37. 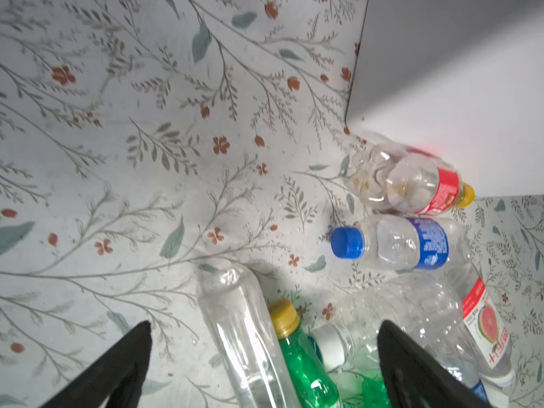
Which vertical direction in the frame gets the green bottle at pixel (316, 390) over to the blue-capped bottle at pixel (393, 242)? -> up
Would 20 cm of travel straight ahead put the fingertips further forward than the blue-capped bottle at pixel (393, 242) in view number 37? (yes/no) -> yes
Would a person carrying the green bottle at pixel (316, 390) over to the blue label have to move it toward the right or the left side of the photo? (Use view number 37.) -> right
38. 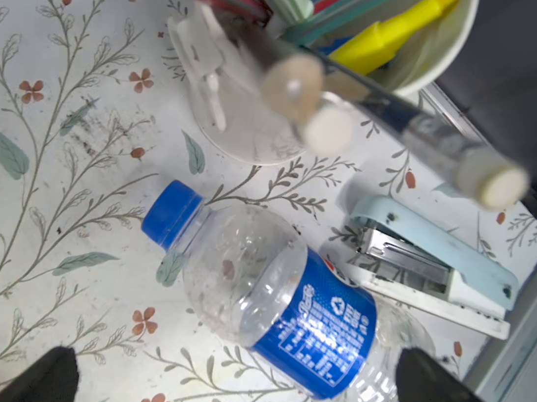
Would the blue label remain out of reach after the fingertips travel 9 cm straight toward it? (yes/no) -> no
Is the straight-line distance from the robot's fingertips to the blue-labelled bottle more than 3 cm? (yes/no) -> yes
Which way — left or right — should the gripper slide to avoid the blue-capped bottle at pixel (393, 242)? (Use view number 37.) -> left
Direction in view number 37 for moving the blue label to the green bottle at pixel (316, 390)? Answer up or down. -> down
